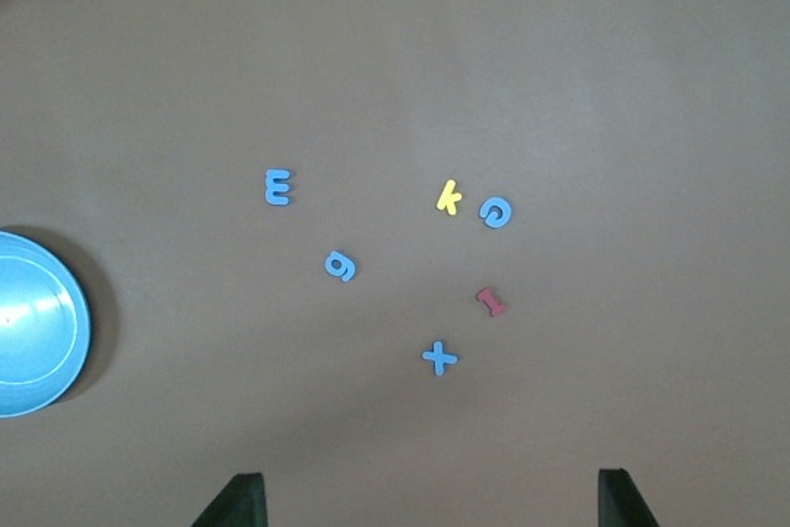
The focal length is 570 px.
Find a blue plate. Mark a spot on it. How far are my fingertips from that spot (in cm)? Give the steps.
Where the fingertips would meet: pixel (433, 479), depth ≈ 16.4 cm
Blue plate: pixel (44, 307), depth ≈ 59.9 cm
Ahead = object depth - fingertip depth = 59.9 - 16.4 = 43.5 cm
Right of the fingertips ≈ -44.5 cm
Down from the fingertips ≈ -2.4 cm
Straight-line distance = √(ahead² + right² + down²) = √(43.5² + (-44.5)² + (-2.4)²) = 62.3 cm
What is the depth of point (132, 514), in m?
0.631
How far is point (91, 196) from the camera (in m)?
0.593
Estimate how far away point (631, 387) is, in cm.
63.3
